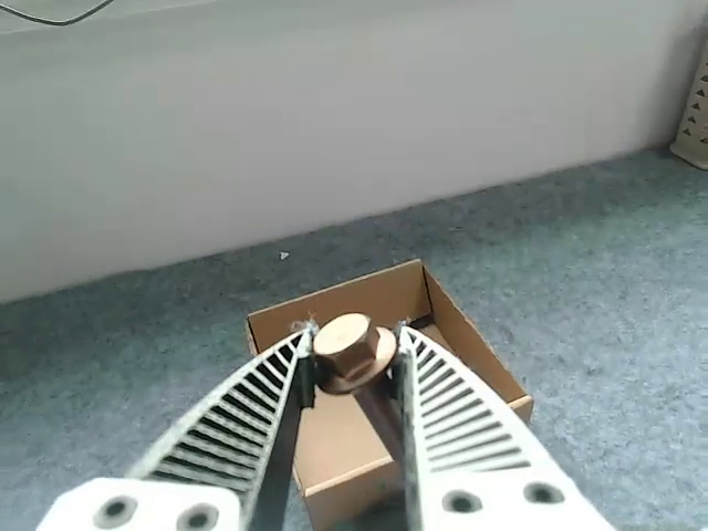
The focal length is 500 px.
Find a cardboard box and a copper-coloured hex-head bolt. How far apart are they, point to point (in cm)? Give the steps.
Cardboard box: at (350, 456), depth ≈ 34.3 cm
Copper-coloured hex-head bolt: at (355, 351), depth ≈ 11.7 cm
Difference in the image plane ≈ 11.1 cm
Depth difference = 34.3 − 11.7 = 22.6 cm
Distance = √(difference in the image plane² + depth difference²) = √(11.1² + 22.6²) = 25.2 cm
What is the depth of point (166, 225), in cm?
49.6
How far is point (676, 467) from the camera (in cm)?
32.0
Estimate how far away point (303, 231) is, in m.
0.547
